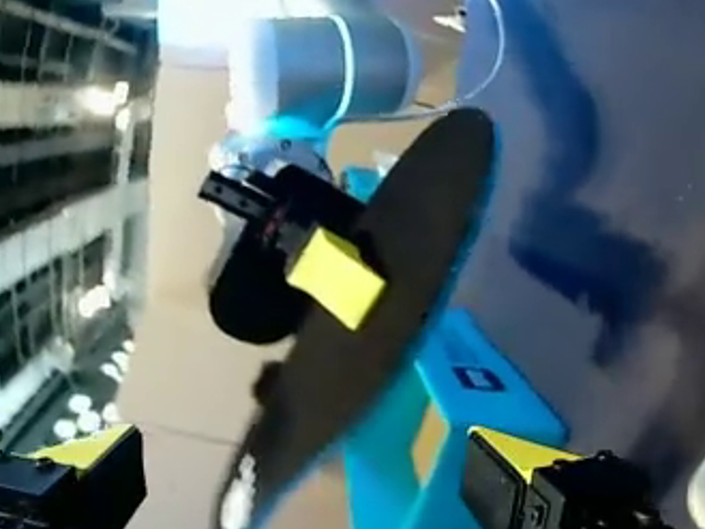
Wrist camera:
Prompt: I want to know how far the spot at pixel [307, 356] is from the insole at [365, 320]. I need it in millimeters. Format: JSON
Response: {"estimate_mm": 47}

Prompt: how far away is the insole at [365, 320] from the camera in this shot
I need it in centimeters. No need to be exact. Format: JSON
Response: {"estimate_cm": 17}

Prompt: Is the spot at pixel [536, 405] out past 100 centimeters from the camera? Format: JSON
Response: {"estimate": false}

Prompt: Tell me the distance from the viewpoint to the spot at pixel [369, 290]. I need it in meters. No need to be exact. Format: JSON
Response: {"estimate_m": 0.17}

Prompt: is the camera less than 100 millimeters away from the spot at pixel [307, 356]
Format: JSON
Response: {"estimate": false}

